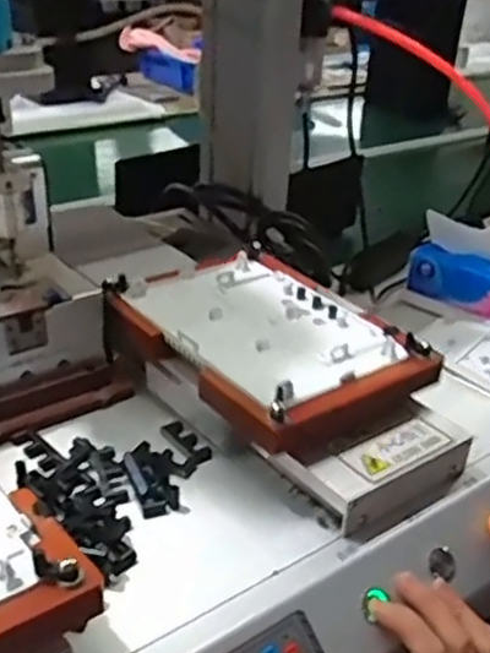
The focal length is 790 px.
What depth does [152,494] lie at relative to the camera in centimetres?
49.3

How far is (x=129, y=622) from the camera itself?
0.41 meters

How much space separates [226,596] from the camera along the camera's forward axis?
0.43 m

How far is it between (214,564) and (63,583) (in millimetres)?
126

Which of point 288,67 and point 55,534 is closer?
point 55,534

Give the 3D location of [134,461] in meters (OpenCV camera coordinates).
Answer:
(-0.073, 0.091, 0.517)

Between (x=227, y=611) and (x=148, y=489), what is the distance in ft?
0.34

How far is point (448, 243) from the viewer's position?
105.4cm

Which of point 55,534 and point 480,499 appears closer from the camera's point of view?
point 55,534

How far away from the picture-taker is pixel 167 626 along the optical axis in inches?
16.21

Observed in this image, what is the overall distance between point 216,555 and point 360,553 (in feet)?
0.29

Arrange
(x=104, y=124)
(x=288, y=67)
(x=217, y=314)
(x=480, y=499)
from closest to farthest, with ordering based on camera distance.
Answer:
(x=480, y=499), (x=217, y=314), (x=288, y=67), (x=104, y=124)

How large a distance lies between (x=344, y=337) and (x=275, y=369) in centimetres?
7.7

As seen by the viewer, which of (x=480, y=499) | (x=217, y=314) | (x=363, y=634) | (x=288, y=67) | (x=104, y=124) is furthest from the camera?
(x=104, y=124)

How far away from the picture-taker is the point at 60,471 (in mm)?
514

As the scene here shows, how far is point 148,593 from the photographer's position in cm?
43.3

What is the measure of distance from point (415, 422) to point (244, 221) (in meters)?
0.37

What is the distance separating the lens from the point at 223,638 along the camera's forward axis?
0.41m

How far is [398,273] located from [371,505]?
2.137 ft

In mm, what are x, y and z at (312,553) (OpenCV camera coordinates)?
(42, 139, 464)

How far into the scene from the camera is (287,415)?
48.6 cm

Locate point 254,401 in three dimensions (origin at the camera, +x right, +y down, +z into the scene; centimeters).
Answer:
(0.6, 4.9, 49.7)

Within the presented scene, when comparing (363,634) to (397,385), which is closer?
(363,634)
